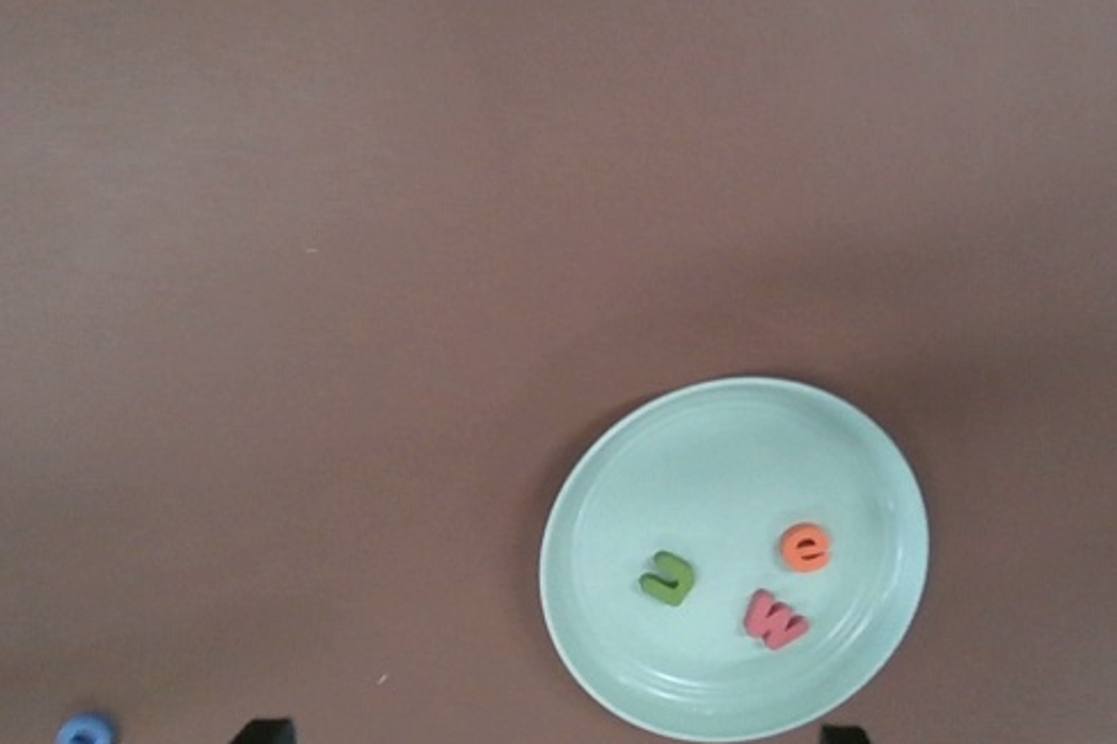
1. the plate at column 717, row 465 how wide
19.5cm.
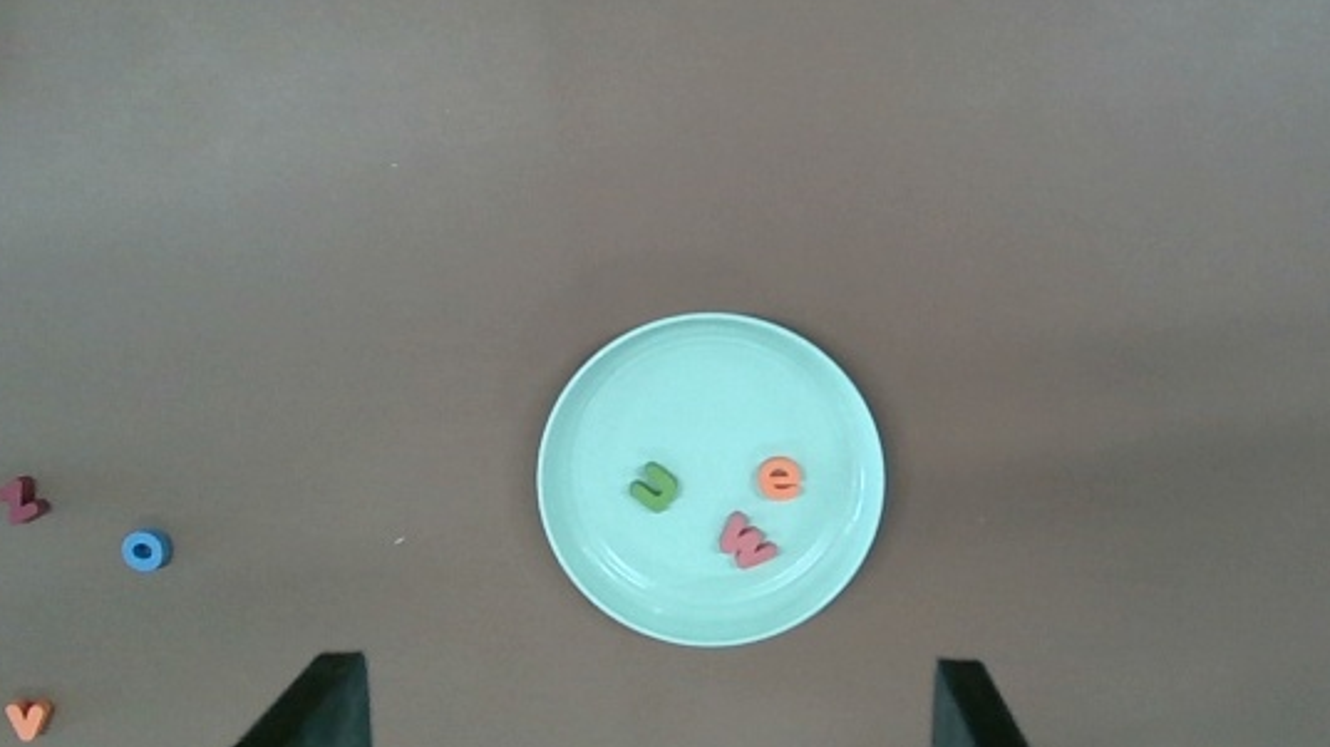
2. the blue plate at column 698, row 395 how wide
19.7cm.
